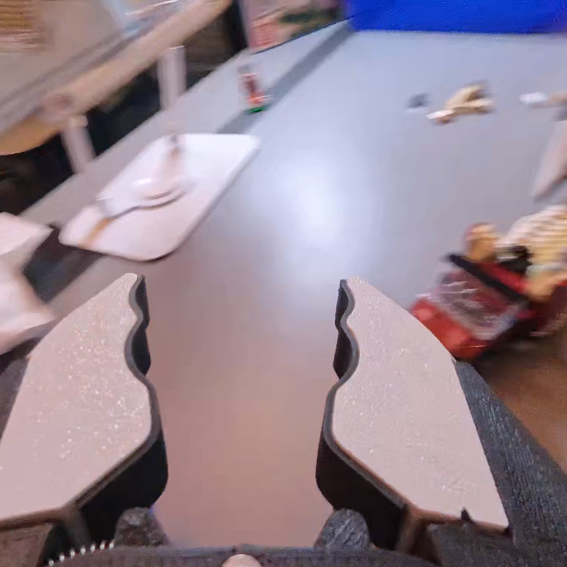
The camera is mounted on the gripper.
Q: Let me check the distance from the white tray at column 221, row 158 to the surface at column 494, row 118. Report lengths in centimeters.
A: 29.7
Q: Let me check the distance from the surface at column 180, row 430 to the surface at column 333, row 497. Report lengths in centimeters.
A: 22.4
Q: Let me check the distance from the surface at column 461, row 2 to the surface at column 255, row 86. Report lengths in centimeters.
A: 27.9
